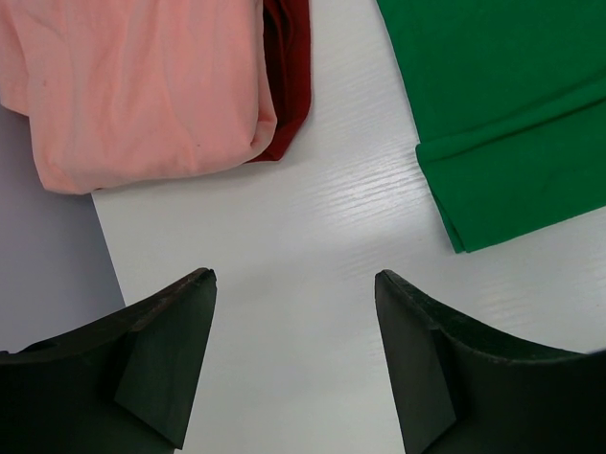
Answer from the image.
Find which of pixel x=0, y=211 and pixel x=112, y=123 lies farther from the camera. pixel x=0, y=211
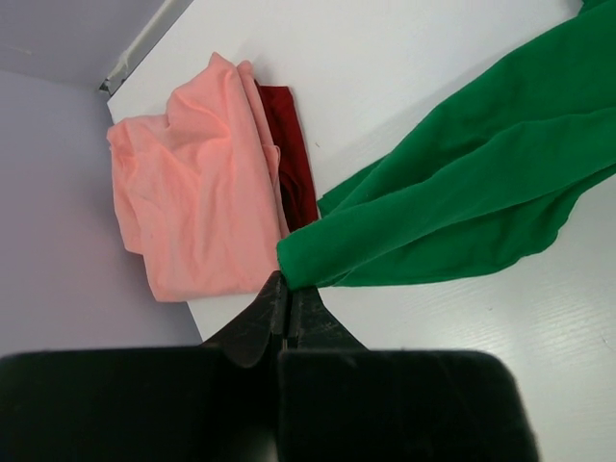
Find which of pixel x=386, y=84 and pixel x=576, y=62 lies farther from the camera. pixel x=386, y=84
